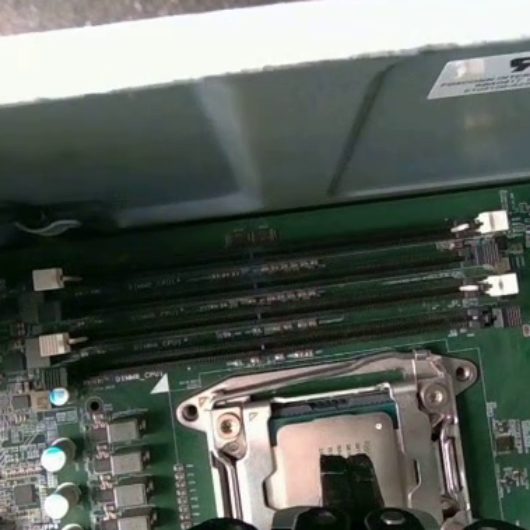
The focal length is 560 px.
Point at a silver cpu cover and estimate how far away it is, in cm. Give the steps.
Location: (386, 407)
Endpoints: (209, 449), (459, 436)
Apparent size = √((459 - 209)² + (449 - 436)²) = 250 px
True size ≈ 8.3 cm
Depth = focal length · true size / apparent size = 560 · 8.3 / 250 = 18.6 cm
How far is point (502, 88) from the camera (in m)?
0.10
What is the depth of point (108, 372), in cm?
18.5
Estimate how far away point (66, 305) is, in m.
0.17
